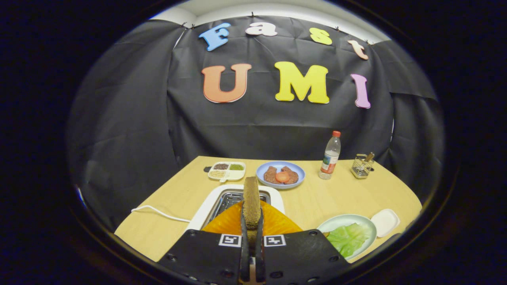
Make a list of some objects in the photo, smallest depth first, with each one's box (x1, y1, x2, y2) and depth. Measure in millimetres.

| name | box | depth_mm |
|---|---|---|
| metal wire basket | [351, 154, 374, 179] | 448 |
| plastic bottle | [318, 131, 341, 180] | 454 |
| tomato slice | [275, 171, 290, 183] | 491 |
| brown meat patty | [281, 166, 299, 184] | 500 |
| brown meat patty | [264, 166, 282, 184] | 514 |
| white divided tray | [208, 162, 246, 182] | 525 |
| blue plate | [256, 161, 305, 189] | 573 |
| colorful foam letter | [275, 61, 329, 104] | 667 |
| colorful foam letter | [202, 63, 252, 103] | 718 |

